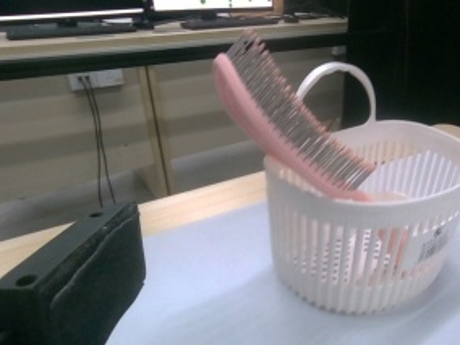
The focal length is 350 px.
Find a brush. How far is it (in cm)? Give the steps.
Pixel: (266, 107)
Edges: (266, 153), (311, 112)
Span in the image = √((311 − 266)² + (153 − 112)²) = 61 px
Actual span ≈ 3.5 cm
Depth = focal length × actual span / span in the image = 350 × 3.5 / 61 = 20.1 cm
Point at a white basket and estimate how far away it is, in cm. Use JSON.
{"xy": [358, 251], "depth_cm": 22.0}
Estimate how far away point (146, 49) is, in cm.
93.0
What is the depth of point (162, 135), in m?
1.437
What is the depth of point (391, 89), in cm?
147.8
